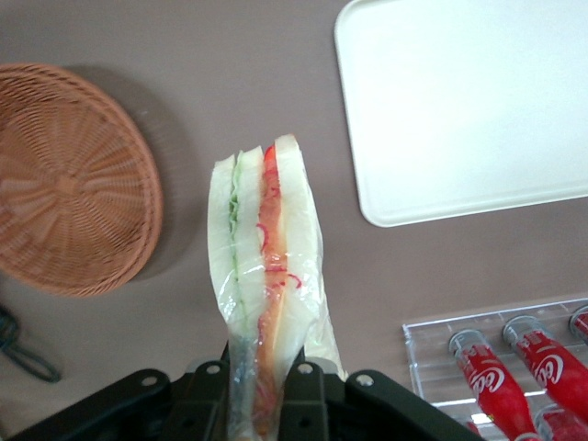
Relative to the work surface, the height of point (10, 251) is 3.6 cm.
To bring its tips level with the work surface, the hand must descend 31.7 cm.
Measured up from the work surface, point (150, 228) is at 5.7 cm.
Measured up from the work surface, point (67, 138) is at 1.5 cm.
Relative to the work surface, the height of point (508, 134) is 0.0 cm.
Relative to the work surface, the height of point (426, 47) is 0.0 cm.
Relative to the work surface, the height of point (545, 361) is 8.4 cm.
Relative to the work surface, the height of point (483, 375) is 9.2 cm.
